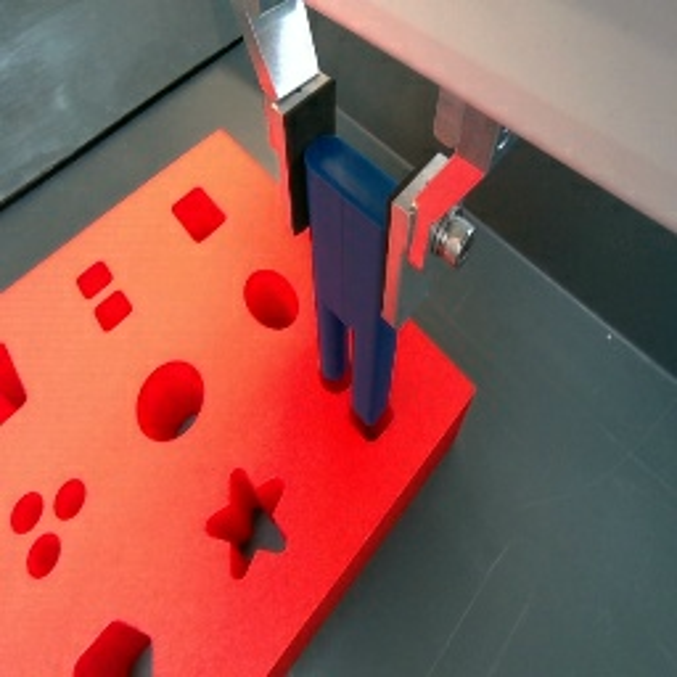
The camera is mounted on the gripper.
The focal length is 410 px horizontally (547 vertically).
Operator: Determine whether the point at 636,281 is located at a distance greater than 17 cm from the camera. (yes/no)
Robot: Yes.
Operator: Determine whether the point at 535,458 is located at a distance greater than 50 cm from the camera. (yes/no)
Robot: No.
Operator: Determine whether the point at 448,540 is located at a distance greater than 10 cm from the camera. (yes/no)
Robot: Yes.
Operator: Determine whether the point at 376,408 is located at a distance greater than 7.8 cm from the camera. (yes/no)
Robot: Yes.
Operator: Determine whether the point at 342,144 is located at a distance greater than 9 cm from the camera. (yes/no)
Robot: Yes.
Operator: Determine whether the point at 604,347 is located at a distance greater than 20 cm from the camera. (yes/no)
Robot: Yes.
